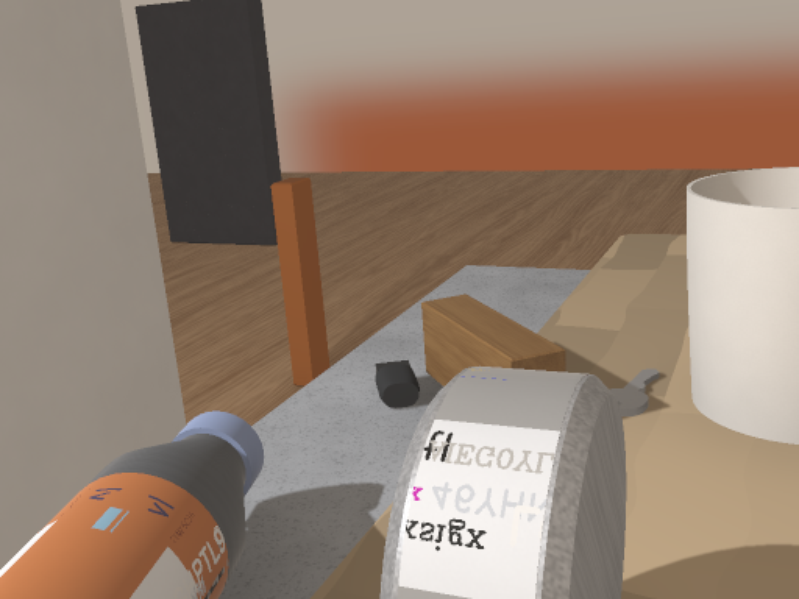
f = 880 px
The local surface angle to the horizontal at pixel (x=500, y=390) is 4°.
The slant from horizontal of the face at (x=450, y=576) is 62°.
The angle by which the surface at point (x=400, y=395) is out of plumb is 0°.
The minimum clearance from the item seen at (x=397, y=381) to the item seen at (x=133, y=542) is 3.8 inches.
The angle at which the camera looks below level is 17°.
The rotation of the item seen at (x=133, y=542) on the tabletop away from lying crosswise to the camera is 81°.
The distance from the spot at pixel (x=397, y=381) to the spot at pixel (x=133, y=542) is 7.4 inches.
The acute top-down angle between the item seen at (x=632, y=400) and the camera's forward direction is 36°.
